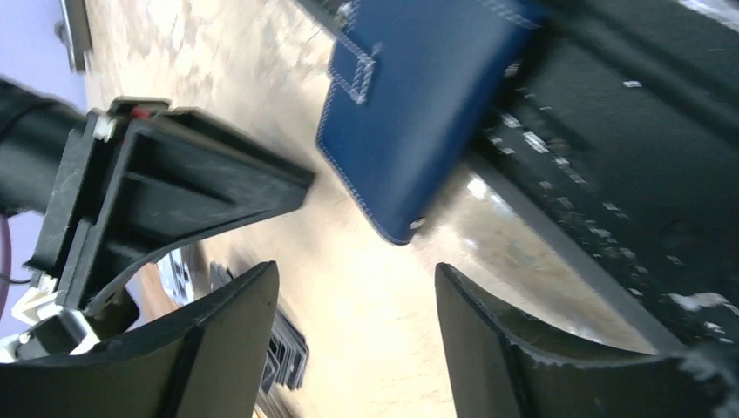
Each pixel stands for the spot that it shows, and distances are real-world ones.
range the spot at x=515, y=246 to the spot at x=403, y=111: 6.7 cm.
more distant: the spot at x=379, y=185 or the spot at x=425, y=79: The spot at x=379, y=185.
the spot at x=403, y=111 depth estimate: 14.0 cm.
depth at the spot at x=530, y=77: 12.2 cm.
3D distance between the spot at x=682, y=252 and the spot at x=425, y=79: 9.3 cm.
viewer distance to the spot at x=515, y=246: 14.4 cm.
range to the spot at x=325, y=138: 18.5 cm.
